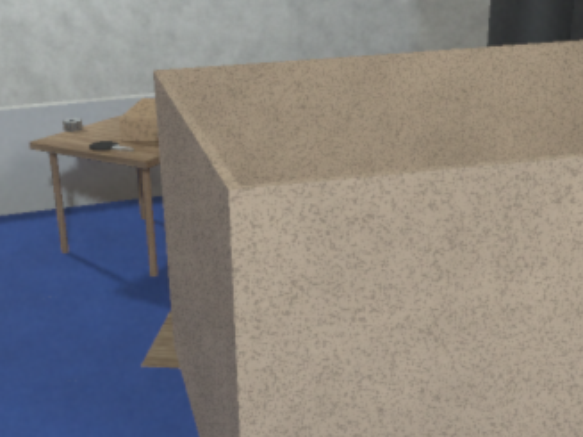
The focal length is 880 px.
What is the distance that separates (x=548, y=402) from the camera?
43.1 cm

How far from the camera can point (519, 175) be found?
1.271 ft

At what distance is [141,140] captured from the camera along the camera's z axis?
85.4cm

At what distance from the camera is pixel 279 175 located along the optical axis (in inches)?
26.57

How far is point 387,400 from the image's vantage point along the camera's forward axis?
40.8 cm

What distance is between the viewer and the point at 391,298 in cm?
39.1

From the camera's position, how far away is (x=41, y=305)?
0.783 meters

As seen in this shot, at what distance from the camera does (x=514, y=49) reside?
0.690m
